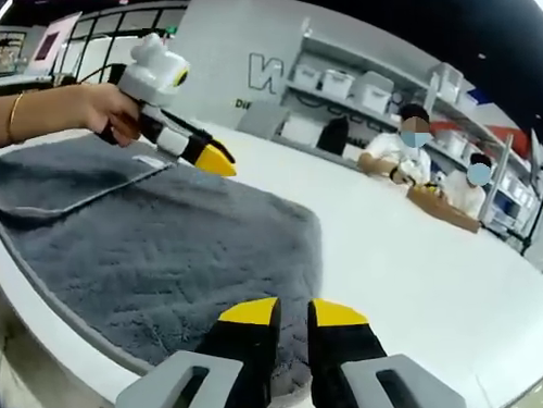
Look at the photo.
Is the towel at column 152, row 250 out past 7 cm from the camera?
Yep
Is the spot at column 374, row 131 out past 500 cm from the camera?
Nope
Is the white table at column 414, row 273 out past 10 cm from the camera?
Yep
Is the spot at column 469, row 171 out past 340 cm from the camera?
Nope
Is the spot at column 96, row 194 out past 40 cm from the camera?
Nope
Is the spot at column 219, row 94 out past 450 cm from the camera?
Nope
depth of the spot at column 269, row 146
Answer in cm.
Its depth is about 98.7 cm.
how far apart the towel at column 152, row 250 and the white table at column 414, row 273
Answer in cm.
That's roughly 32.1 cm.
